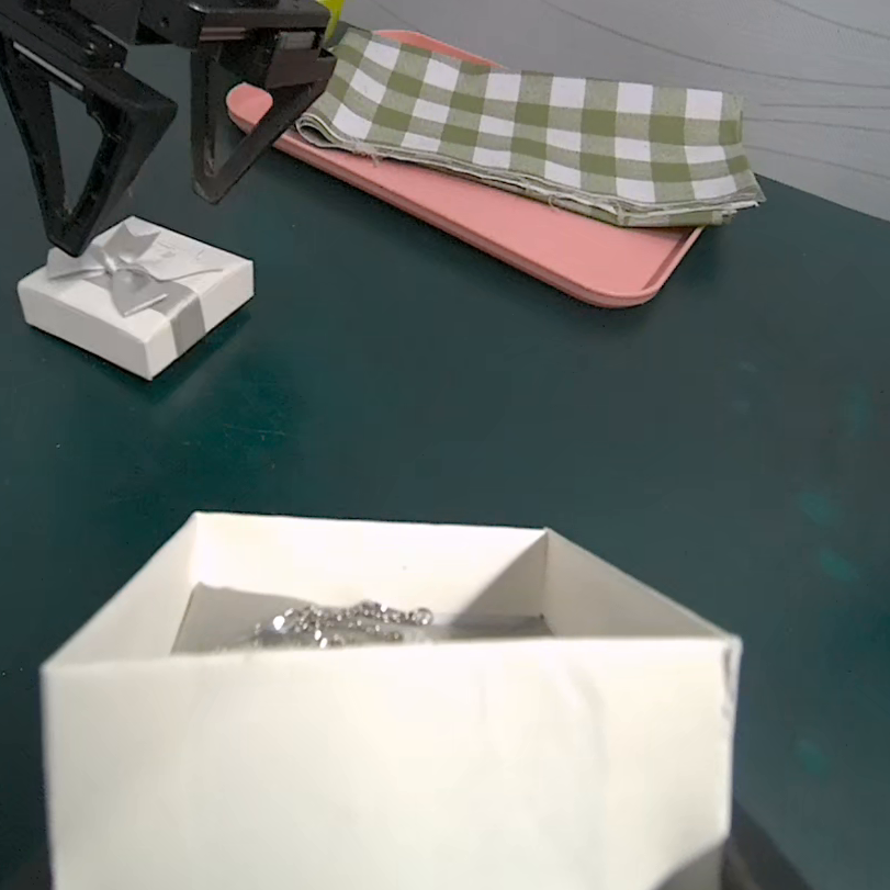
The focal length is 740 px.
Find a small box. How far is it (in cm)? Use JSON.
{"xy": [394, 804], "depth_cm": 6.6}
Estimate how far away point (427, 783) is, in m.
0.066
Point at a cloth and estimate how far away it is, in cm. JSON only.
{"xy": [629, 155], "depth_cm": 50.9}
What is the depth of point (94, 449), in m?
0.290
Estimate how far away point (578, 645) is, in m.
0.067
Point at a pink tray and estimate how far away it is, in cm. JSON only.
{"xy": [599, 260], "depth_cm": 42.7}
